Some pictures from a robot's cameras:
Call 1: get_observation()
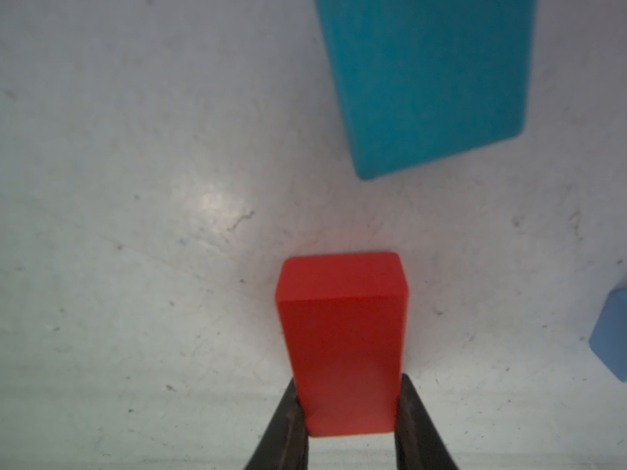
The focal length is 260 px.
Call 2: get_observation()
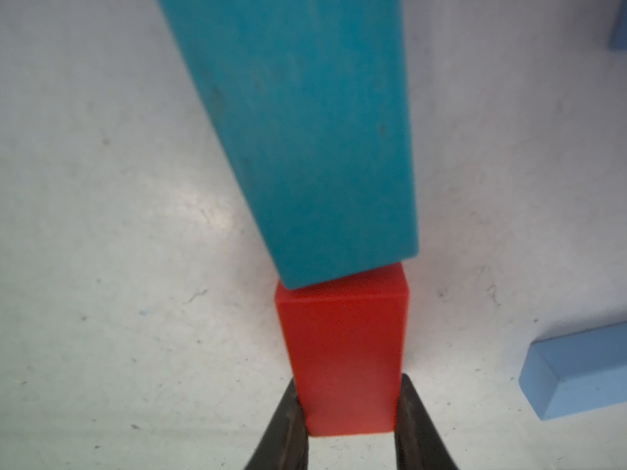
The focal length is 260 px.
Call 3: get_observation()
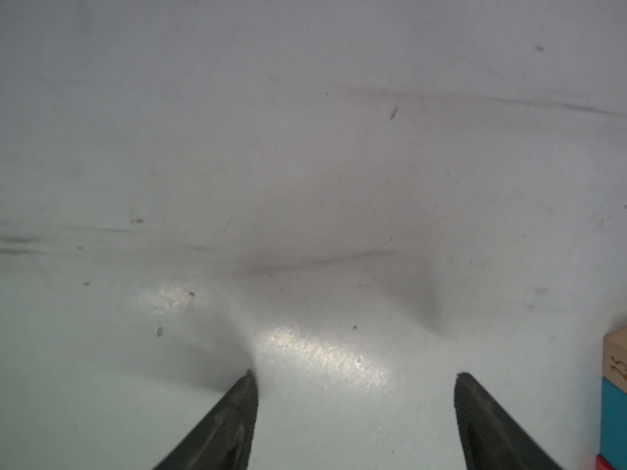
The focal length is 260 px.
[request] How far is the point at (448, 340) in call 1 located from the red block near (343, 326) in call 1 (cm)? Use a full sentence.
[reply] The real-world distance between the point at (448, 340) in call 1 and the red block near (343, 326) in call 1 is approximately 4.9 cm.
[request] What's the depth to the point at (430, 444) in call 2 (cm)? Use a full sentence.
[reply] Seen from the camera, the point at (430, 444) in call 2 lies at a depth of 6.3 cm.
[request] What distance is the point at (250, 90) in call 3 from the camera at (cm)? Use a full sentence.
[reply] The camera is separated from the point at (250, 90) in call 3 by 7.5 cm.
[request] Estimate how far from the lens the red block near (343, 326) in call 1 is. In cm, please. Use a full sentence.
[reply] Seen from the camera, the red block near (343, 326) in call 1 lies at a depth of 6.1 cm.
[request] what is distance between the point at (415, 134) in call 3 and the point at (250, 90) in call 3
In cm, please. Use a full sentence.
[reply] The distance from the point at (415, 134) in call 3 to the point at (250, 90) in call 3 is 5.1 cm.
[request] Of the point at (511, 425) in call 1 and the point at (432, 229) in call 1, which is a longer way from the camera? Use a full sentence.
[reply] Ranking the point at (511, 425) in call 1 and the point at (432, 229) in call 1 by depth, the farther comes out as the point at (511, 425) in call 1.
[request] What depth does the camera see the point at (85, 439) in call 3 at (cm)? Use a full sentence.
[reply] The point at (85, 439) in call 3 sits 10.2 cm from the camera.
